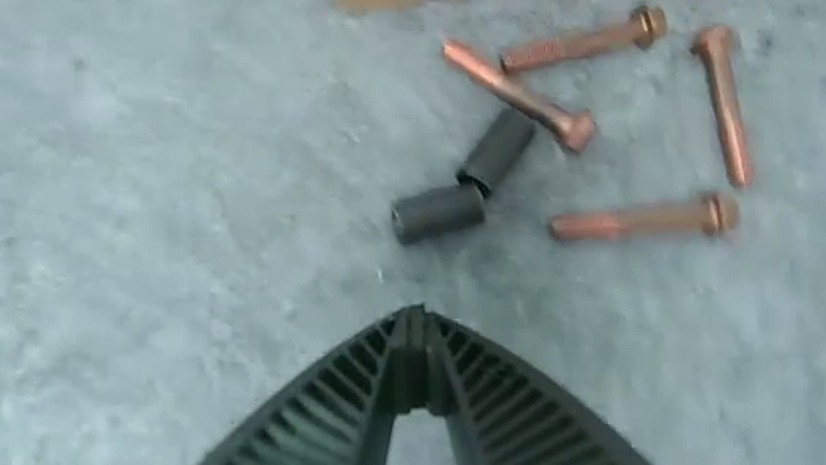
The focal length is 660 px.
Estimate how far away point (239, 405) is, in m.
0.23
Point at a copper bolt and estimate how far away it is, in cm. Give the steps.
Pixel: (573, 129)
Endpoints: (457, 41), (590, 139)
Apparent span = sqrt((590 - 457)^2 + (139 - 41)^2) = 165 px
Actual span: about 7.1 cm
Distance = focal length * actual span / apparent span = 660 * 7.1 / 165 = 28.4 cm
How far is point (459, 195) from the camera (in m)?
0.25
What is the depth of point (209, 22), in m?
0.28
